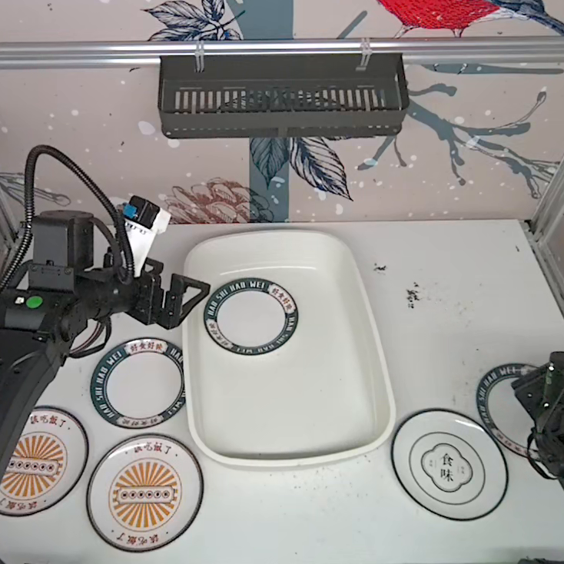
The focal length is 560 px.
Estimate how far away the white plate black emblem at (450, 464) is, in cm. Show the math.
Physical span: about 18.0 cm
Edges: (437, 518), (462, 410)
Apparent span = sqrt((462 - 437)^2 + (518 - 410)^2) = 111 px
Distance from the camera = focal length * physical span / apparent span = 560 * 18.0 / 111 = 90.8 cm
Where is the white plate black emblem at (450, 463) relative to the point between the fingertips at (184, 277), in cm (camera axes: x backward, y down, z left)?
-11.2, 29.6, -40.9
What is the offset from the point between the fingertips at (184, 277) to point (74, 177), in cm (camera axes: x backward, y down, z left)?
11.8, -11.7, 11.6
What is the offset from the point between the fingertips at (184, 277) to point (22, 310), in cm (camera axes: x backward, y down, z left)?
22.8, 3.3, 13.3
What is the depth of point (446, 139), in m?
1.120
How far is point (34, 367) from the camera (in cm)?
51.5
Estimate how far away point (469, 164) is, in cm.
115.4
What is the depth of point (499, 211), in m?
1.234
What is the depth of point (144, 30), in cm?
94.2
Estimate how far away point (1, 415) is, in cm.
47.1
